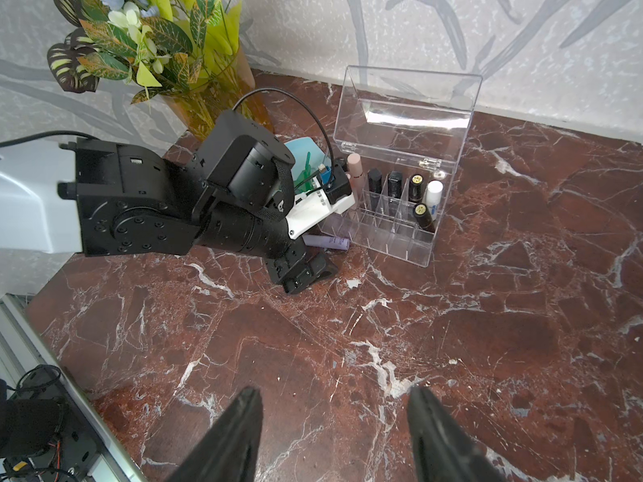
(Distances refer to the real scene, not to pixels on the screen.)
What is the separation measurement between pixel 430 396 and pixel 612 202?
0.468 metres

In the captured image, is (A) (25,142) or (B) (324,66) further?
(B) (324,66)

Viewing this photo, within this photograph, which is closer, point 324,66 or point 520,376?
point 520,376

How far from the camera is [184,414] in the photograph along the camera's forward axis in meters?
0.380

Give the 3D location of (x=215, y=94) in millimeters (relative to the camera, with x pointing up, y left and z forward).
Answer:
(254, 195, 516)

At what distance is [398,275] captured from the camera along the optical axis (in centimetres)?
38.8

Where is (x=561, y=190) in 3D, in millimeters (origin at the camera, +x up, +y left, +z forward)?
(69, -351, 382)

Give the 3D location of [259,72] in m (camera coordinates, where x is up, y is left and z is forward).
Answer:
(0.407, 0.159, 0.717)

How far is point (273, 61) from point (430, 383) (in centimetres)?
76.5

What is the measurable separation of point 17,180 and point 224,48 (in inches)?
15.83

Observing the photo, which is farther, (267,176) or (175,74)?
(175,74)

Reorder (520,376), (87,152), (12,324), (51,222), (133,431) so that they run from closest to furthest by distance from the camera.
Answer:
(51,222) < (87,152) < (520,376) < (133,431) < (12,324)

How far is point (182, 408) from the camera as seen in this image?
38.4 cm

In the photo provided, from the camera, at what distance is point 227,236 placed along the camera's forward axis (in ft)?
0.917

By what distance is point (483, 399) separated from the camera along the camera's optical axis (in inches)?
11.84

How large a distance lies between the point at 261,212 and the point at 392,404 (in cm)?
25.9

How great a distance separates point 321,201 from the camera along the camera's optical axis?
320 millimetres

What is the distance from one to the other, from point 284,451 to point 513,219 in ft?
1.379

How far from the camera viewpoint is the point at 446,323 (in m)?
0.345

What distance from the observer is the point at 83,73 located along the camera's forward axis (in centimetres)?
42.0

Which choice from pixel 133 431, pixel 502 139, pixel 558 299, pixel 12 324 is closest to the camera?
pixel 558 299

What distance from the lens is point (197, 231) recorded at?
244 millimetres

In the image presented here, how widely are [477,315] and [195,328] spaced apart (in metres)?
0.409
